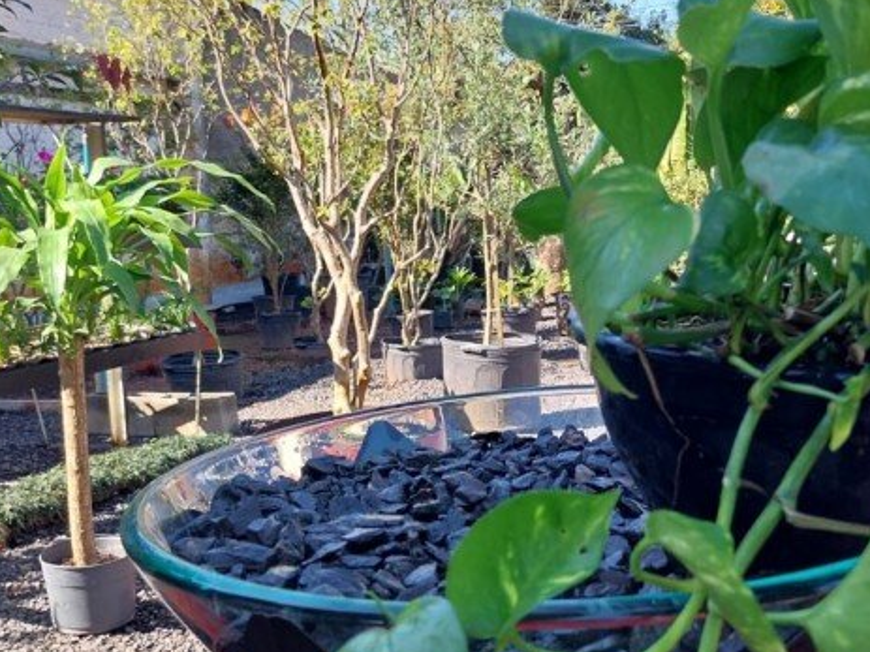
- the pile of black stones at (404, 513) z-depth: 978 mm
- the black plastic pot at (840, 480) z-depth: 818 mm
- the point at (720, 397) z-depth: 825 mm
